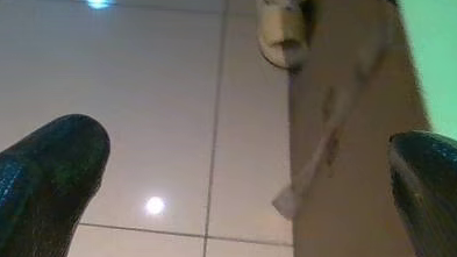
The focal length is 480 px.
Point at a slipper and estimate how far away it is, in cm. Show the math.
Location: (284, 22)
Endpoints: (283, 5), (283, 68)
Apparent span = 68 - 5 = 63 px
Physical span: about 13.6 cm
Depth = focal length * physical span / apparent span = 480 * 13.6 / 63 = 103.6 cm
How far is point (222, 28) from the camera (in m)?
1.059
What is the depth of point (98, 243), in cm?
78.9
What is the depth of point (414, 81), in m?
0.286
